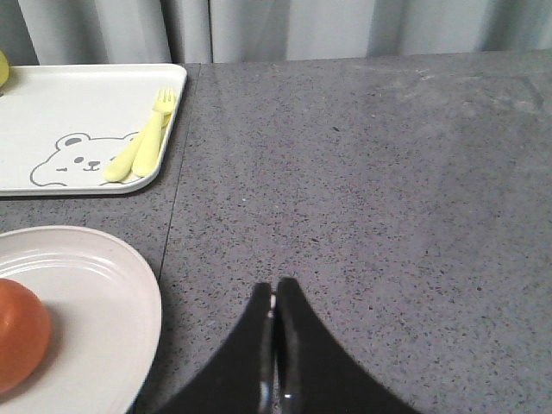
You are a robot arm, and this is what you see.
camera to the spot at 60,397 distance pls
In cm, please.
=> Approximately 26.3 cm
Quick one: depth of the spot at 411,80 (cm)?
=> Approximately 56.9 cm
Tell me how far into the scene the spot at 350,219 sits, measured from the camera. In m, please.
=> Approximately 0.372 m
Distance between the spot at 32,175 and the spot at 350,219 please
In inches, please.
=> Approximately 12.3 in
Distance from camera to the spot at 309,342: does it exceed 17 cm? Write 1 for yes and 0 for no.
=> 0
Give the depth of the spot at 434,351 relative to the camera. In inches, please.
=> Approximately 11.0 in
